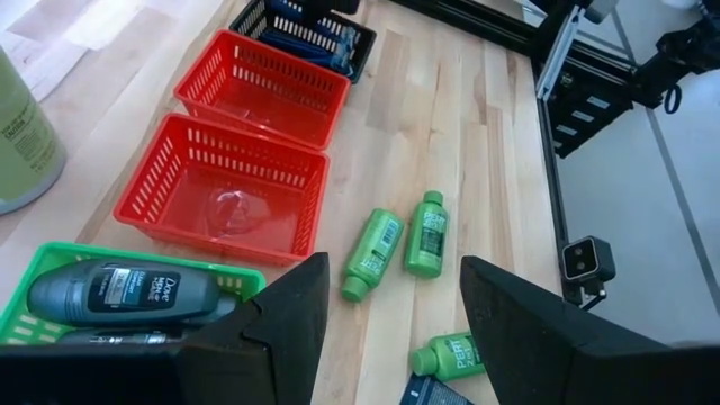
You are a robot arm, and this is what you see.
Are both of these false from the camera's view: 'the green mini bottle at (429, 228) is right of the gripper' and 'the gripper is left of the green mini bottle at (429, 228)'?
no
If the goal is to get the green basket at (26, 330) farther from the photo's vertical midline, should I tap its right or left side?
right
